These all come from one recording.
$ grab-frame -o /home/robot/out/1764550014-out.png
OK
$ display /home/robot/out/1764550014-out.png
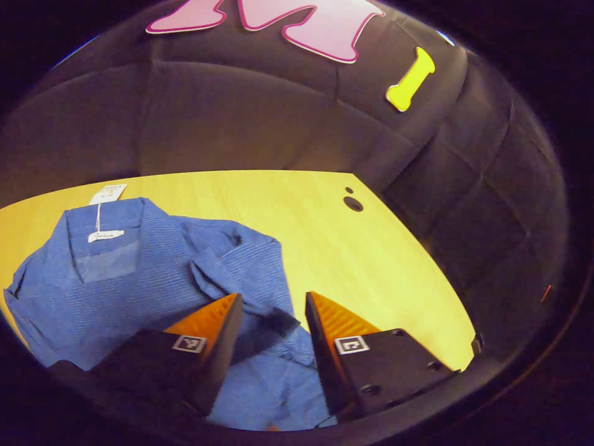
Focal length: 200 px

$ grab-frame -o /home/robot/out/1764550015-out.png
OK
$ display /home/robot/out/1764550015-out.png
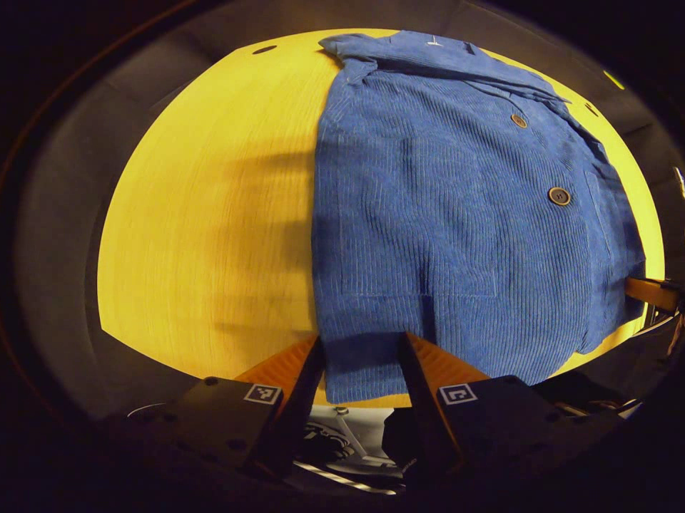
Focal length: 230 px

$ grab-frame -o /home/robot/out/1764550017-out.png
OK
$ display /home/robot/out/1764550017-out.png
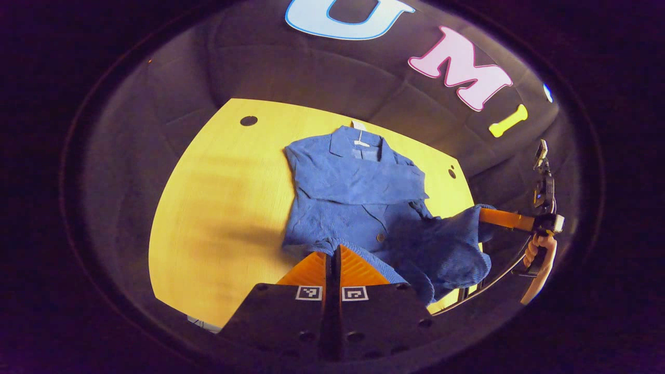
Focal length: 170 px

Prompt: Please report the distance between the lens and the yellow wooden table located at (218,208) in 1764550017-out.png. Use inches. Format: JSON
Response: {"value_in": 11.6}

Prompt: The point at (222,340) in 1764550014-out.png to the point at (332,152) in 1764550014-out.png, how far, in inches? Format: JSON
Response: {"value_in": 17.1}

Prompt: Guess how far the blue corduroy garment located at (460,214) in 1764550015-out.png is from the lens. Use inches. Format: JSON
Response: {"value_in": 5.6}

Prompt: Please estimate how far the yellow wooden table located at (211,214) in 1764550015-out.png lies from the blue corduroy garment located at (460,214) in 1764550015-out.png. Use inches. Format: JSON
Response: {"value_in": 7.8}

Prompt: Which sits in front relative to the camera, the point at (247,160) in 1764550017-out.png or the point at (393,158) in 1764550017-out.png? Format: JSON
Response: {"value": "point at (247,160) in 1764550017-out.png"}

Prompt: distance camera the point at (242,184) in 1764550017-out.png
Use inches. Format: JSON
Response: {"value_in": 13.3}

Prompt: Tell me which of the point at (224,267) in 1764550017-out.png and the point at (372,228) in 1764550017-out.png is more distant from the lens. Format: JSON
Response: {"value": "point at (372,228) in 1764550017-out.png"}

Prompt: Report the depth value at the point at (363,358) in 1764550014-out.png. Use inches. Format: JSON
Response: {"value_in": 2.4}

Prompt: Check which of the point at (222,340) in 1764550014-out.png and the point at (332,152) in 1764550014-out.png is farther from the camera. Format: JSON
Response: {"value": "point at (332,152) in 1764550014-out.png"}

